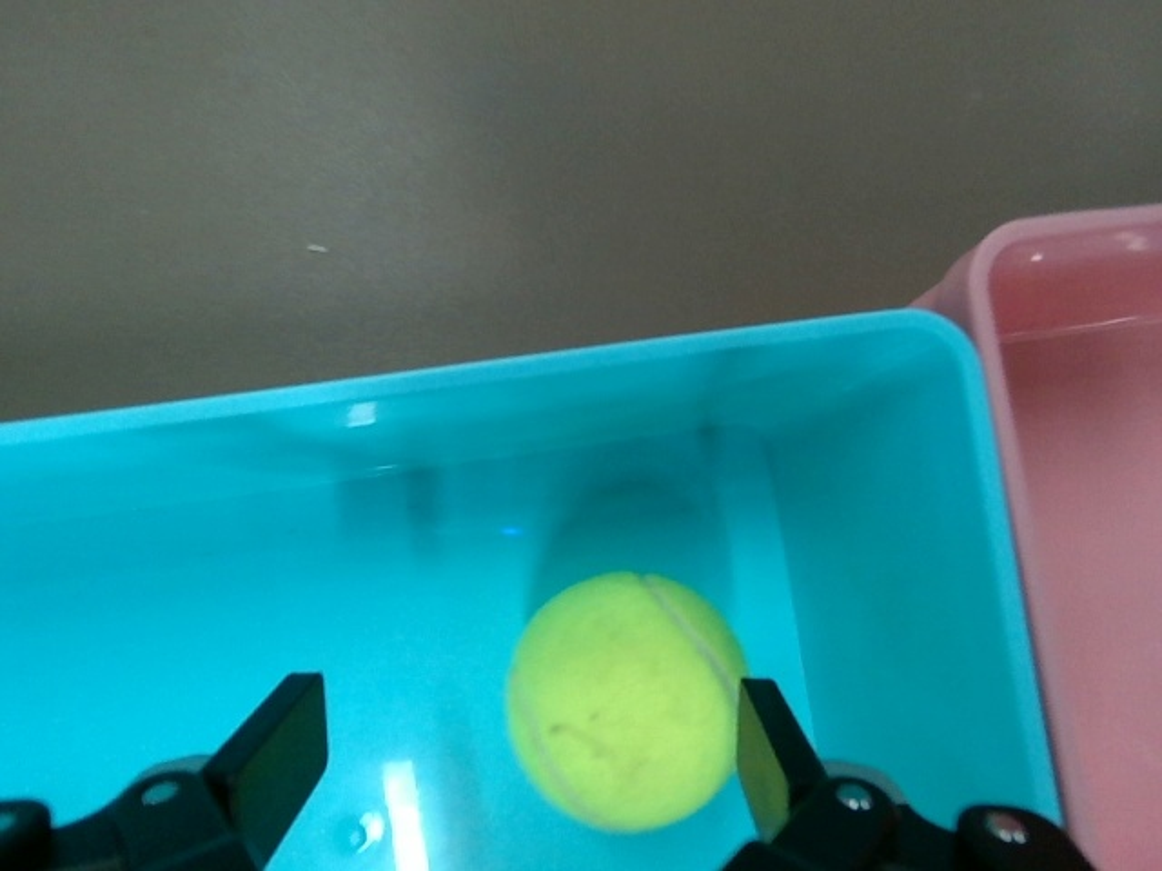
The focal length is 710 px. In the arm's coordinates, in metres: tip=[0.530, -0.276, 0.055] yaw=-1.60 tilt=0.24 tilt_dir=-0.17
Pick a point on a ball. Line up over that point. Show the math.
Ball: pixel (627, 701)
Spot straight below the gripper: (540, 685)
Error right in the picture ≈ 0.020 m
Error up in the picture ≈ -0.002 m
Picture right, in the arm's axes = (cos(yaw), sin(yaw)) = (cos(-1.60), sin(-1.60)) = (-0.029, -1.000)
Picture up, in the arm's axes = (-sin(yaw), cos(yaw)) = (1.000, -0.029)
Move = error right × picture right + error up × picture up = 0.020 × (-0.029, -1.000) + (-0.002) × (1.000, -0.029) = (-0.003, -0.020) m
New position = tip + move = (0.530, -0.276) + (-0.003, -0.020) = (0.527, -0.296) m
Distance to move = √((-0.003)² + (-0.020)²) = 0.02022 m
Lined up to begin with (within 0.02 m)? 0.02022 ≥ 0.02, so no
